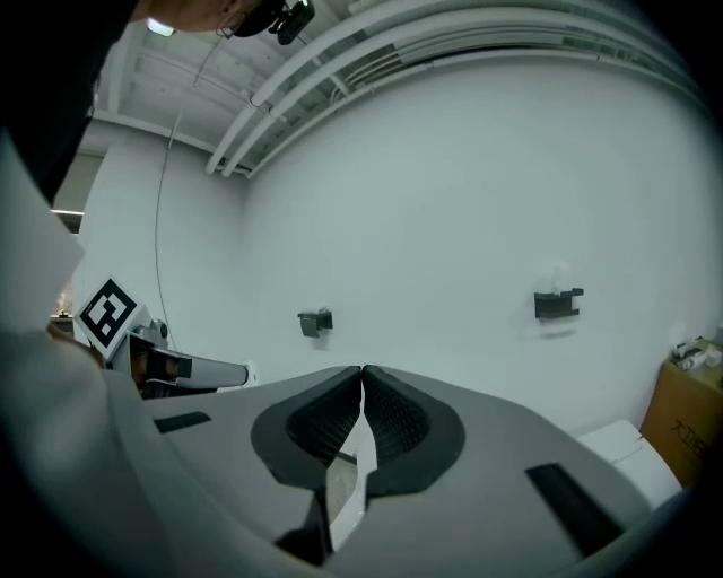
Give the depth of point (246, 222) relative to the camera. Answer: 1.486 meters
Point (452, 157) is less than 0.4 meters from camera, true? Answer: no
What's the depth of point (473, 149) in this frame? Answer: 0.573 meters
Depth to point (314, 307), please. Answer: 1.010 meters
From where this photo was taken, how far away is point (490, 182)? Answer: 0.556 meters
If I'm looking through this camera, how far away is point (310, 208)? Answer: 1.039 meters
So is point (286, 318) further from the camera than 0.5 meters, would you say? Answer: yes
